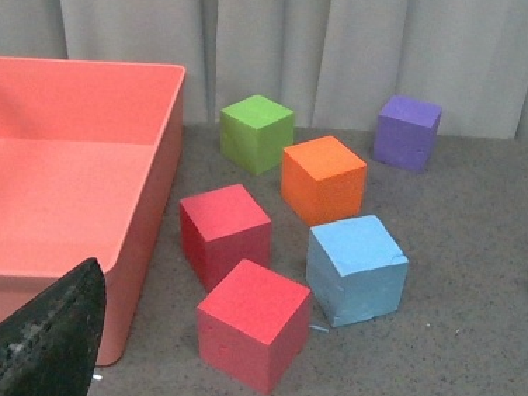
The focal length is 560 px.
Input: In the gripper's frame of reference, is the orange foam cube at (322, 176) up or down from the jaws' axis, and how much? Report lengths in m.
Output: Go 0.197 metres down.
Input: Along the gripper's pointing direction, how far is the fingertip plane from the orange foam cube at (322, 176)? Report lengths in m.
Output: I'd say 0.381 metres.
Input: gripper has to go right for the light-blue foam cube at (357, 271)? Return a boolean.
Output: True
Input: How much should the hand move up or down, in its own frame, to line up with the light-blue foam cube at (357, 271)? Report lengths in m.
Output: Shift 0.206 metres down.
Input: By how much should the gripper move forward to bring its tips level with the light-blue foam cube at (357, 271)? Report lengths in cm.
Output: Close to 25.2 centimetres.
